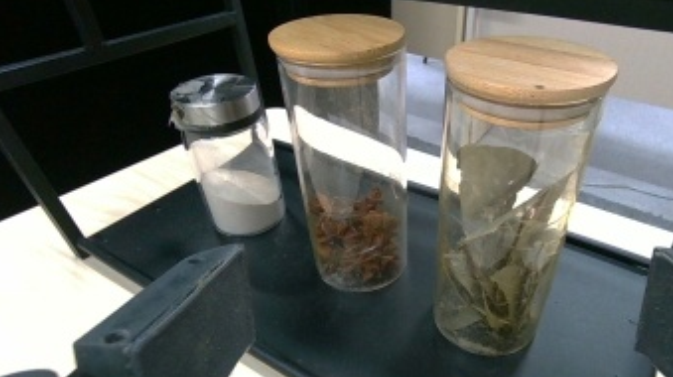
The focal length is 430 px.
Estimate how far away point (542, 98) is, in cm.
15.0
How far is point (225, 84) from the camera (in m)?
0.292
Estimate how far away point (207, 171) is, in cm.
29.8
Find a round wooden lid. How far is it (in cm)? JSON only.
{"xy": [513, 70], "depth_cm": 16.2}
